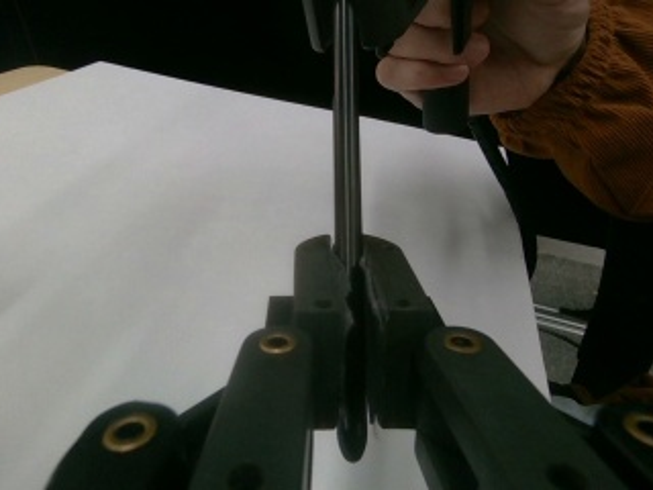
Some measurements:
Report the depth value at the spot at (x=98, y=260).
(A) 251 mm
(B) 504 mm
A
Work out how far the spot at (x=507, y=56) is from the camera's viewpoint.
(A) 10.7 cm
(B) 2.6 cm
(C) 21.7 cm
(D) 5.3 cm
C
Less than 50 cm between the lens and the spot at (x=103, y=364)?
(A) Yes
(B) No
A
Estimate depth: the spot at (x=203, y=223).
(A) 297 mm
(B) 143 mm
A
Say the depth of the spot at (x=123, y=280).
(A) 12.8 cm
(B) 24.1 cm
B
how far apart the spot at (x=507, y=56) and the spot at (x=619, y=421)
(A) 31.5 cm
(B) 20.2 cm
B
